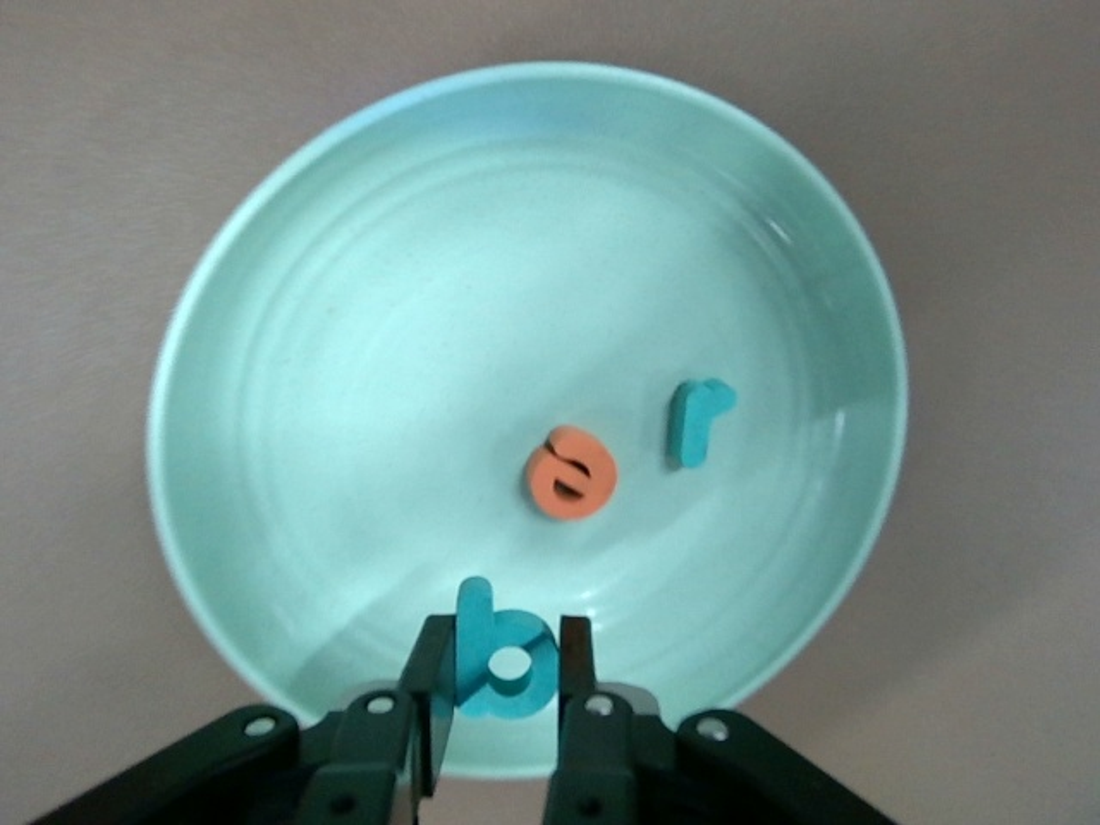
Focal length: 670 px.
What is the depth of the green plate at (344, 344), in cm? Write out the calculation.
Actual size ≈ 19.3 cm
Opposite edges: (152, 389), (906, 396)
Size in the image = √((906 − 152)² + (396 − 389)²) = 754 px
Distance = focal length × actual size ÷ size in the image = 670 × 19.3 ÷ 754 = 17.1 cm
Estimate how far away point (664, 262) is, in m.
0.18
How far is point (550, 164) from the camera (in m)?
0.17
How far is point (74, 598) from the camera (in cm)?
19.0
